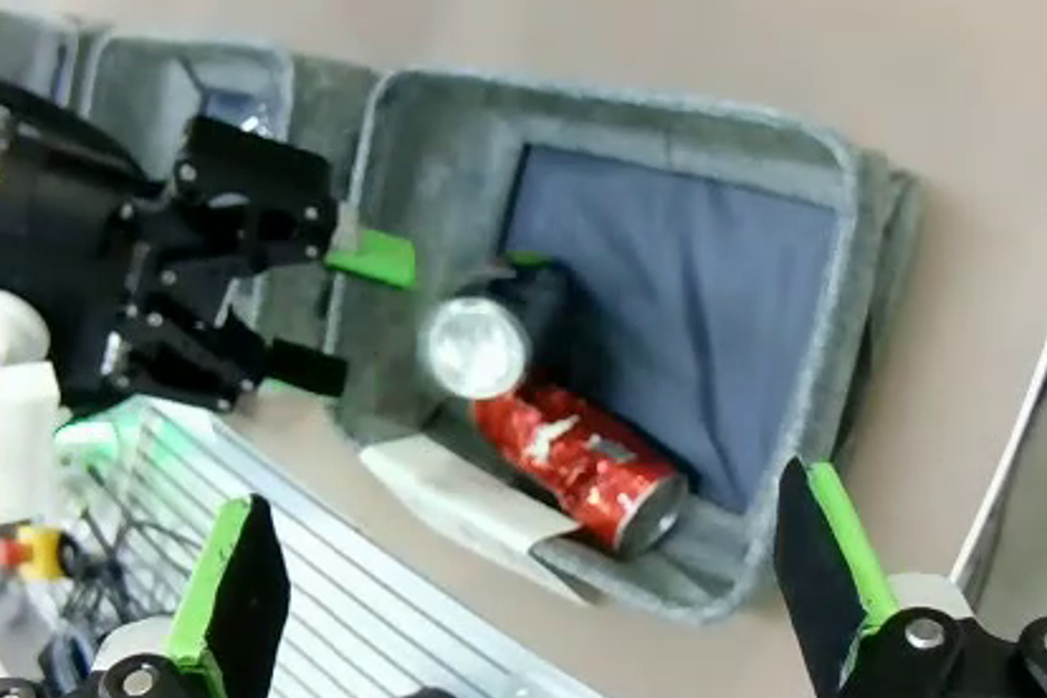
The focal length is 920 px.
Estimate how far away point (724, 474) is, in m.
0.467
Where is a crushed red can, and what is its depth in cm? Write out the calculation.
Pixel: (600, 466)
Edges: (511, 392), (666, 529)
Apparent size = √((666 − 511)² + (529 − 392)²) = 207 px
Actual size ≈ 11.2 cm
Depth = focal length × actual size ÷ apparent size = 920 × 11.2 ÷ 207 = 49.8 cm
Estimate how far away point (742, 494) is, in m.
0.460
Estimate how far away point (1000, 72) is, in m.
0.409
